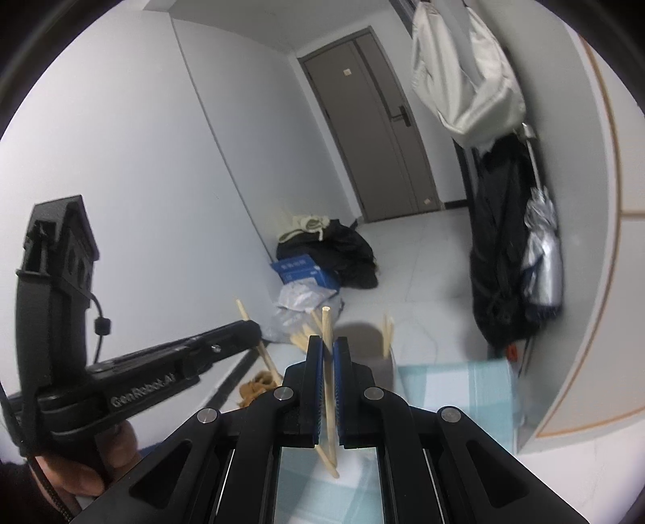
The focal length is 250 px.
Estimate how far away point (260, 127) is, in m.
1.487
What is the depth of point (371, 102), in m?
1.912
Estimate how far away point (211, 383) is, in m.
1.048
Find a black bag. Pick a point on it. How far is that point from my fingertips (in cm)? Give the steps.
Where the fingertips would meet: at (331, 347), depth ~ 12.9 cm
Black bag: at (343, 253), depth ~ 141.6 cm
Ahead = object depth - fingertip depth = 141.6 - 12.9 = 128.7 cm
Right of the fingertips ~ 8.1 cm
Down from the fingertips ~ -18.3 cm
Straight-line distance = sqrt(ahead**2 + right**2 + down**2) = sqrt(128.7**2 + 8.1**2 + (-18.3)**2) = 130.2 cm
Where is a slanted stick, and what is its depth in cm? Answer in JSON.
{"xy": [327, 335], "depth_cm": 12.5}
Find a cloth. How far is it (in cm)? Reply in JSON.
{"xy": [482, 110], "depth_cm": 25.2}
